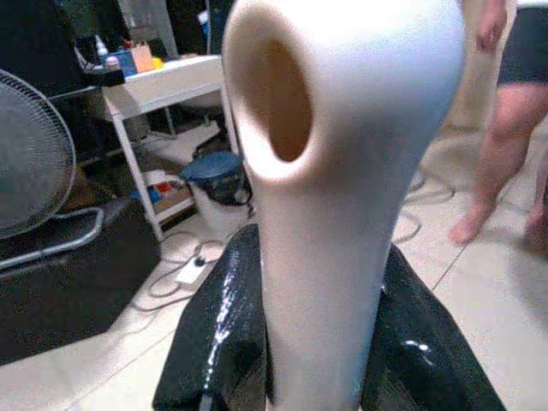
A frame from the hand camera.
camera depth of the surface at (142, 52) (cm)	124.5
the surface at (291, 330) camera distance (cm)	6.0
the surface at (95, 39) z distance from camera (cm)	116.9
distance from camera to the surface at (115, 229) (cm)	108.4
